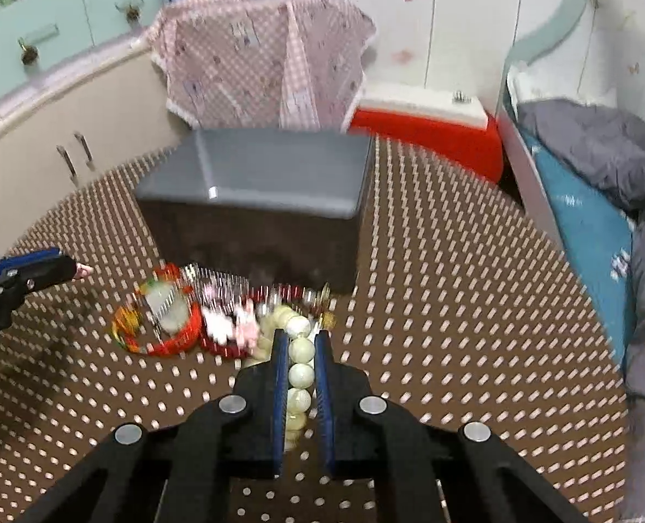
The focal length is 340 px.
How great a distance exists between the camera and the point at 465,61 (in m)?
1.278

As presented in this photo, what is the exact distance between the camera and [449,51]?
1.266 metres

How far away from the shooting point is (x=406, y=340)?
0.629 ft

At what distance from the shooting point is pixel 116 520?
0.119 ft

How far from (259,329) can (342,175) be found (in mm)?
102

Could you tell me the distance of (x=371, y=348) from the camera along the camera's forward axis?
0.630 ft

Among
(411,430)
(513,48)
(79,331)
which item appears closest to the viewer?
(411,430)

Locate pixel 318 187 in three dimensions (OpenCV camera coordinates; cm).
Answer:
(-0.2, -4.1, 18.5)

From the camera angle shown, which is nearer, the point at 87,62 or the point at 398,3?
the point at 87,62

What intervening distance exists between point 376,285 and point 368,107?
1.271 meters

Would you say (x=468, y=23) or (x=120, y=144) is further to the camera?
(x=468, y=23)

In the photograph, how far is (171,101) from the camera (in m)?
0.951

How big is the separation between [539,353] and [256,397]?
19.2 cm

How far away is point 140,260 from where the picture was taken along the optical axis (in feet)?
0.789

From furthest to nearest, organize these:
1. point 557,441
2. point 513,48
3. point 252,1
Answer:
point 513,48 > point 252,1 > point 557,441

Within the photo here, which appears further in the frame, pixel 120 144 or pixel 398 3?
pixel 398 3

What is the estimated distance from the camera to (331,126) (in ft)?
3.952

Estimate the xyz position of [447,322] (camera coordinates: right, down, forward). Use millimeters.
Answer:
(78, 38, 198)

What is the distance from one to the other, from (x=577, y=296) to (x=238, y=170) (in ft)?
0.881

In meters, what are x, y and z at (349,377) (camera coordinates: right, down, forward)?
(0.008, 0.032, 0.089)

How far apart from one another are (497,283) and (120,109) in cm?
101.3

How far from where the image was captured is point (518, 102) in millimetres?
1118

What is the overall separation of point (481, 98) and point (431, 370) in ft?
5.380
